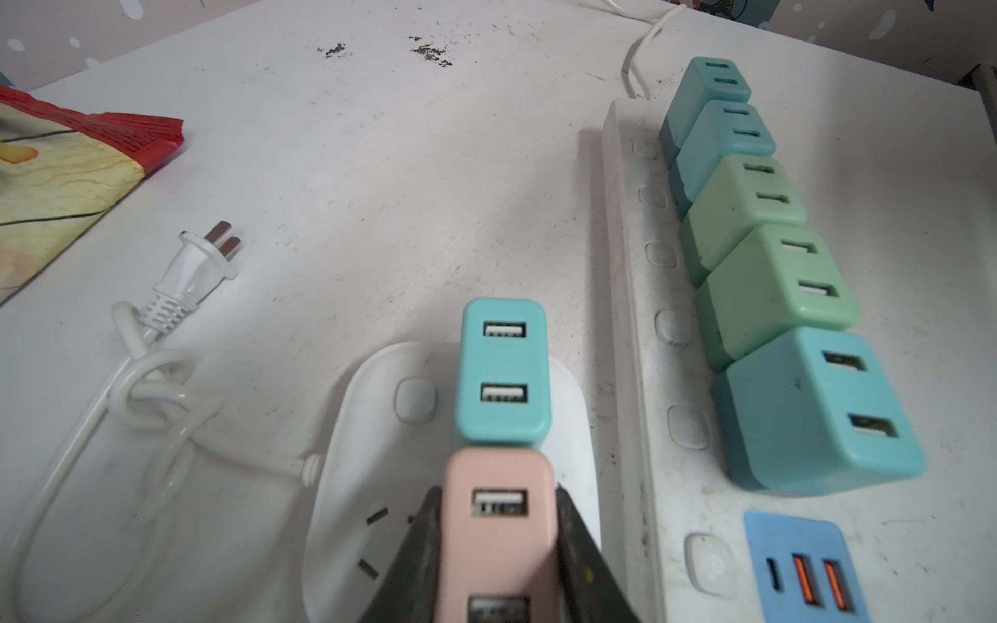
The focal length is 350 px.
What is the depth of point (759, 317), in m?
0.124
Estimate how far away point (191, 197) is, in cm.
23.0
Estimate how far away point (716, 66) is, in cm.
19.8
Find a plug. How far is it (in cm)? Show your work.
Location: (199, 269)
Opposite edges: (169, 332), (224, 221)
Size in pixels = sqrt((224 - 169)**2 + (332 - 221)**2) = 124 px
Physical size ~ 6.4 cm
Distance from the camera = focal length * physical size / size in pixels = 350 * 6.4 / 124 = 18.1 cm
